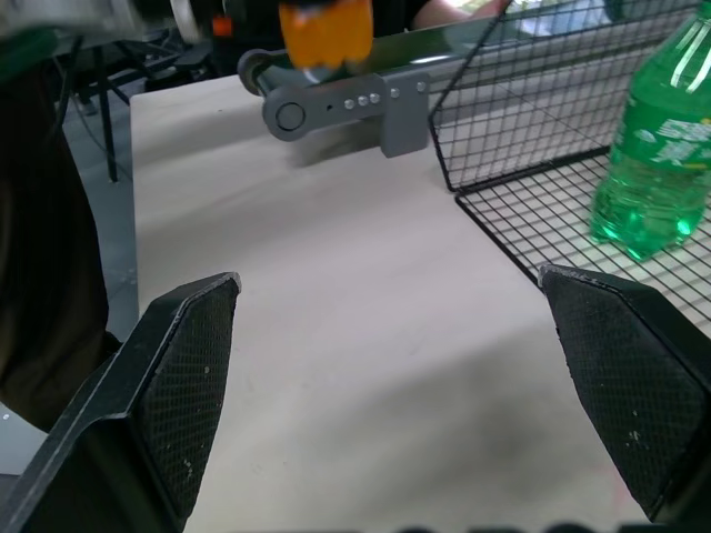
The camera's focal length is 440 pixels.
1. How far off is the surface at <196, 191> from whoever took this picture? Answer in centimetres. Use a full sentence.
The surface at <196, 191> appears at a camera distance of 36.1 cm.
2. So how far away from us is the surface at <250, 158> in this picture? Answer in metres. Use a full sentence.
The camera sees the surface at <250, 158> at a depth of 0.392 m.
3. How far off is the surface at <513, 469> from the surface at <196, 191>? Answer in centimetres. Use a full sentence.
The direct distance between the surface at <196, 191> and the surface at <513, 469> works out to 30.3 cm.
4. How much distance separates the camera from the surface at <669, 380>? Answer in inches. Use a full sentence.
In camera coordinates, the surface at <669, 380> has a depth of 2.5 in.
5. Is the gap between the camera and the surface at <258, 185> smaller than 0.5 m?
yes
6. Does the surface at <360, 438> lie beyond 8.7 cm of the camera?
yes
